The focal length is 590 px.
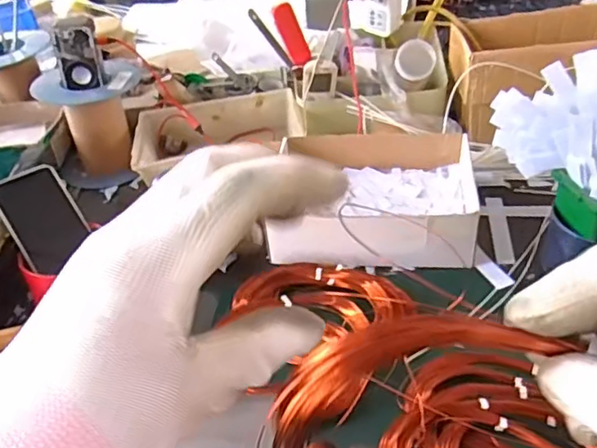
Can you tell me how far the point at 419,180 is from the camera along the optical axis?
778mm

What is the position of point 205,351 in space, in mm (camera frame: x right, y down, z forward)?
(-32, 44, 205)

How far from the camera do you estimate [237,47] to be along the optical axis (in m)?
1.147

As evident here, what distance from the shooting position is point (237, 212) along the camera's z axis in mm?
204

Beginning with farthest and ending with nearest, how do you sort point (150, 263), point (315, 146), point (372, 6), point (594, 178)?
point (372, 6) > point (315, 146) > point (594, 178) > point (150, 263)

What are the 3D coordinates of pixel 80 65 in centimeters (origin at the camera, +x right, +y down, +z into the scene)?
(-31.2, -22.6, 85.1)

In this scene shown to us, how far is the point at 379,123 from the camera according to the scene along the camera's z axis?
0.885m

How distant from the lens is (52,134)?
920mm

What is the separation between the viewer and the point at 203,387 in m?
0.203

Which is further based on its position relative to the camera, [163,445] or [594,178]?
[594,178]

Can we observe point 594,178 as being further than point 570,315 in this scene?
Yes

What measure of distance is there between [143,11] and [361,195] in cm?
104.9

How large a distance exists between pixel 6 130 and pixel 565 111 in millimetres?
810

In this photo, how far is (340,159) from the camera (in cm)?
81.5

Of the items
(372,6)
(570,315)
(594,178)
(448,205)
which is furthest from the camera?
(372,6)

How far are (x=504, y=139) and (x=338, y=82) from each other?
0.338 metres

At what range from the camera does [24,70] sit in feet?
3.292

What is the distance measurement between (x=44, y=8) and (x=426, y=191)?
1202mm

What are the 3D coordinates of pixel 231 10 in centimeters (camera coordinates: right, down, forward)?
(-12.6, -40.5, 112.6)

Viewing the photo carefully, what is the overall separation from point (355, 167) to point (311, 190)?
607 millimetres

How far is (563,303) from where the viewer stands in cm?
17.3
